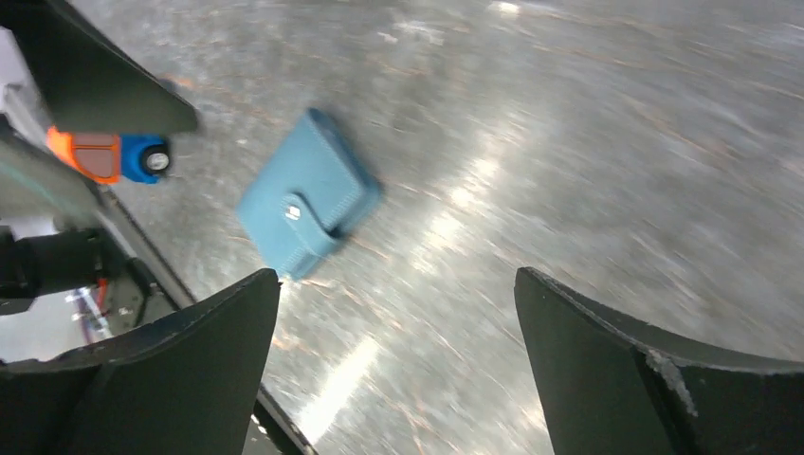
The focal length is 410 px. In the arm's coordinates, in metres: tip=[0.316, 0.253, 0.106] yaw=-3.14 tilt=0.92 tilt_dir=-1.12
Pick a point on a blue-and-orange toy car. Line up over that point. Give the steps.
Blue-and-orange toy car: pixel (107, 156)
Going straight down, the gripper lands at: (482, 246)
Gap right in the picture: about -0.318 m
Gap up in the picture: about 0.063 m
Picture right, in the arm's axes = (cos(yaw), sin(yaw)) = (cos(-3.14), sin(-3.14)) = (-1.000, -0.002)
Picture up, in the arm's axes = (-sin(yaw), cos(yaw)) = (0.002, -1.000)
Move = gap right * picture right + gap up * picture up = -0.318 * (-1.000, -0.002) + 0.063 * (0.002, -1.000) = (0.318, -0.062) m
Goal = tip + move = (0.316, 0.253) + (0.318, -0.062) = (0.634, 0.191) m
Length of the move = sqrt(0.318^2 + (-0.062)^2) = 0.324 m
Lined up before moving (within 0.02 m)? 0.324 >= 0.02, so no
